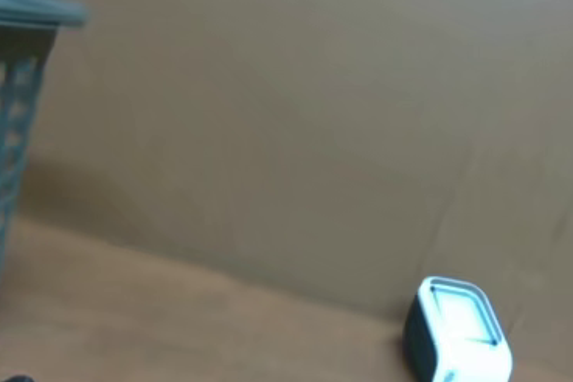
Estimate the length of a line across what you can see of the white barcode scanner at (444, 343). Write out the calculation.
Actual size ≈ 11.1 cm
Edge pixels: (404, 343), (507, 343)
Apparent size = 507 - 404 = 103 px
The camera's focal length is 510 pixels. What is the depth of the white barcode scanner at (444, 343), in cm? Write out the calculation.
Distance = focal length × actual size / apparent size = 510 × 11.1 / 103 = 55.0 cm
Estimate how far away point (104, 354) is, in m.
0.45
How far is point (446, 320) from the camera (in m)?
0.54
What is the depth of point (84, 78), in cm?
59.5
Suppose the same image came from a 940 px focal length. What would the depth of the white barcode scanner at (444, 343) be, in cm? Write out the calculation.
Distance = focal length × actual size / apparent size = 940 × 11.1 / 103 = 101.3 cm
